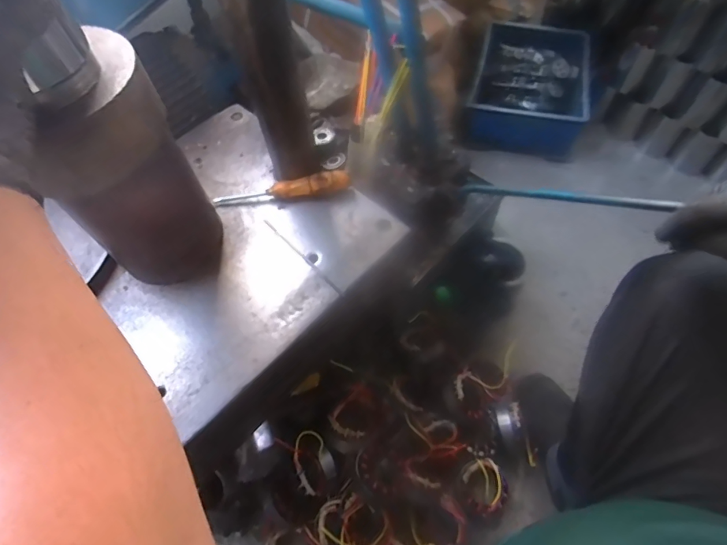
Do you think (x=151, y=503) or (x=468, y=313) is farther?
(x=468, y=313)

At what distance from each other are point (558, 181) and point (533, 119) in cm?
20.5

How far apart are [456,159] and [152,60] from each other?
546mm

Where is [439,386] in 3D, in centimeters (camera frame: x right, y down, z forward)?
(14.1, 20.7, 82.2)

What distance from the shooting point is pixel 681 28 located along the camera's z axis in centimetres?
94.1

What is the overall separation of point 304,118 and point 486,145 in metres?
0.76

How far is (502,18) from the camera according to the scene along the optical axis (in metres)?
1.28

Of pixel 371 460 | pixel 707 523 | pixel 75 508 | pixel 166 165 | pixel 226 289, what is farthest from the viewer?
pixel 371 460

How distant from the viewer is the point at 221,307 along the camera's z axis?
0.53 meters

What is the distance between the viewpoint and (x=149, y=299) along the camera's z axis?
0.54m

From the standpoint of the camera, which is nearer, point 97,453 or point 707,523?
point 97,453

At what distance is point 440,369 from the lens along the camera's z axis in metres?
0.82

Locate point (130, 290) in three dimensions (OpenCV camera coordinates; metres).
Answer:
(-0.286, 0.021, 0.547)

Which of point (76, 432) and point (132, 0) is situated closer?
point (76, 432)

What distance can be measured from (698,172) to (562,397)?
0.71 metres

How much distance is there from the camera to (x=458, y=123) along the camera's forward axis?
1.15 meters

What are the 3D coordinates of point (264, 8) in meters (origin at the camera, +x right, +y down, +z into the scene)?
(-0.094, -0.252, 0.408)

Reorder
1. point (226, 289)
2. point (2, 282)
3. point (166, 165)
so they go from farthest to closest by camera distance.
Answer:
point (226, 289) > point (166, 165) > point (2, 282)

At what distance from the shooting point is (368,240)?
57.8 cm

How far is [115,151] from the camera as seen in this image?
0.37 metres

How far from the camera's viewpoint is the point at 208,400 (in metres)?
0.48

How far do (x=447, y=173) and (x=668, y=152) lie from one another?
75.6 cm

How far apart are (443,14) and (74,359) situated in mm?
1120
